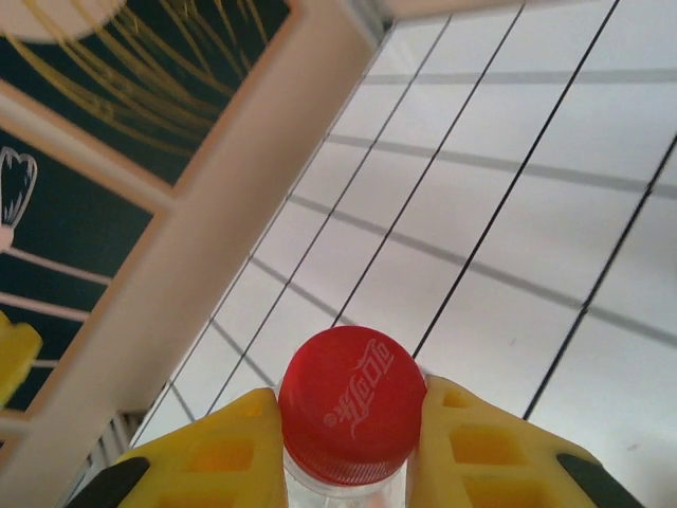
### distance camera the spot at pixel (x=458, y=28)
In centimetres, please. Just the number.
51.7

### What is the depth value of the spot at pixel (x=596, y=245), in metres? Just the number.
0.306

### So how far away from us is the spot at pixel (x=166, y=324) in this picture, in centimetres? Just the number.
61.4

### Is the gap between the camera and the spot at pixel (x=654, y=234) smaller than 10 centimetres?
no

